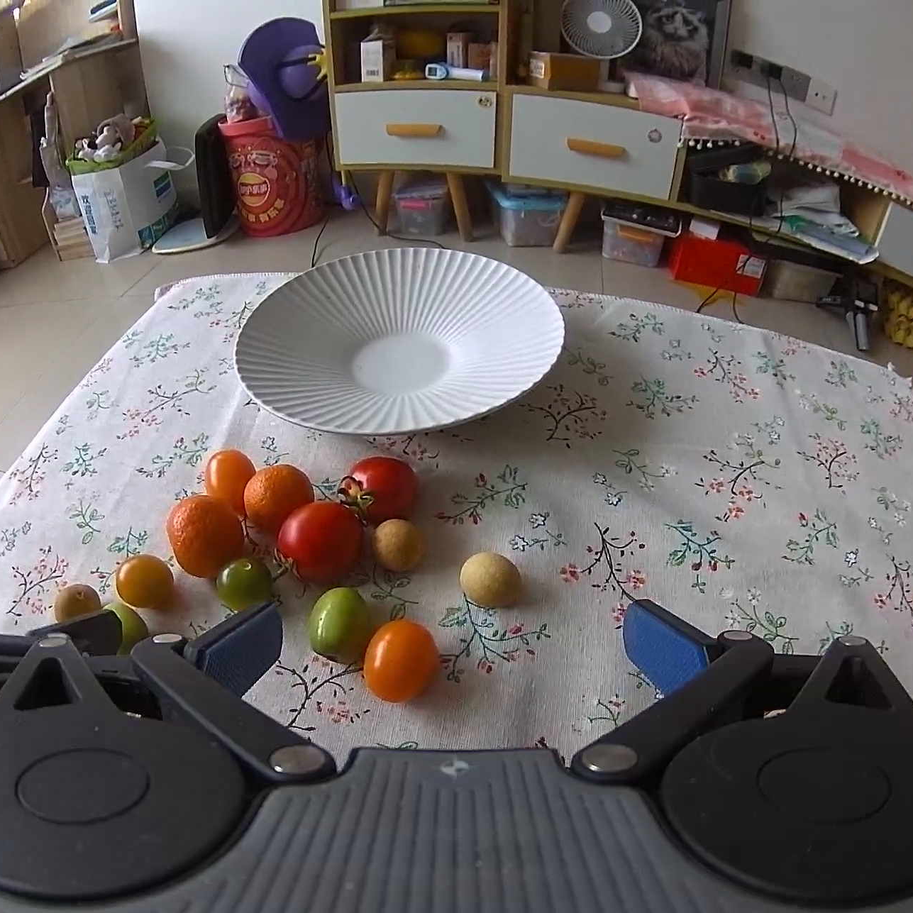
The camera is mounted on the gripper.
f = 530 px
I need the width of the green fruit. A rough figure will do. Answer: My estimate is 1 inch.
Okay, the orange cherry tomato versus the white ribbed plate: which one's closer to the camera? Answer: Should be the orange cherry tomato.
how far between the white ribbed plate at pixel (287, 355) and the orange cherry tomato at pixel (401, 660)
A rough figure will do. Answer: Roughly 8 inches.
